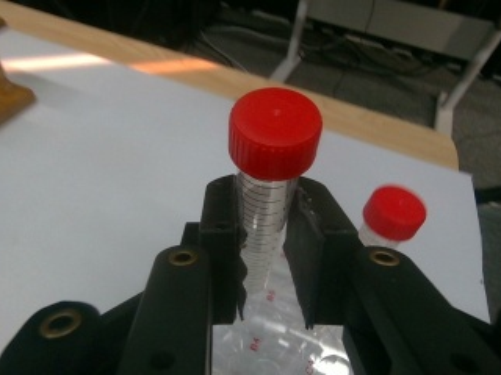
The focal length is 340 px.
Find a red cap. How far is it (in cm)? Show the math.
Position in the image: (274, 114)
Endpoints: (275, 88), (275, 180)
Span in the image = 180 − 88 = 92 px
Real span ≈ 1.8 cm
Depth = focal length × real span / span in the image = 340 × 1.8 / 92 = 6.7 cm
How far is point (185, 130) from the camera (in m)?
0.345
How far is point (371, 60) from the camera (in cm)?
182.6
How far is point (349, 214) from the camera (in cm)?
28.8
